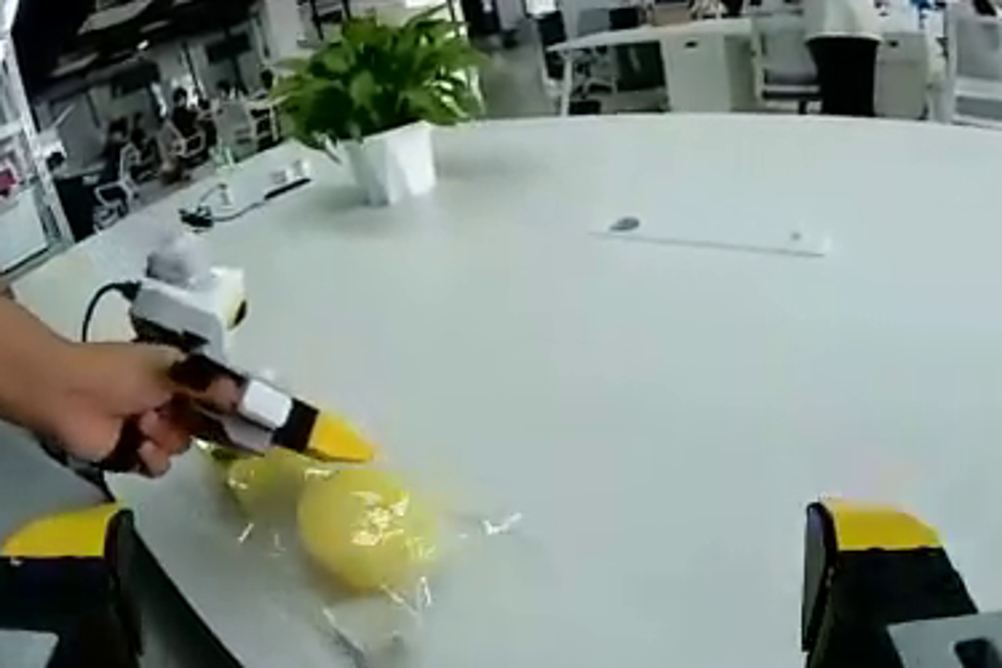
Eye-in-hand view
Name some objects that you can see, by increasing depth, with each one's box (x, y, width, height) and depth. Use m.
yellow lemon: [297, 468, 141, 125], 0.286 m
yellow lemon: [224, 449, 94, 67], 0.372 m
potted green plant: [273, 13, 208, 193], 0.832 m
white office chair: [874, 32, 56, 88], 2.111 m
white office chair: [751, 13, 69, 102], 2.679 m

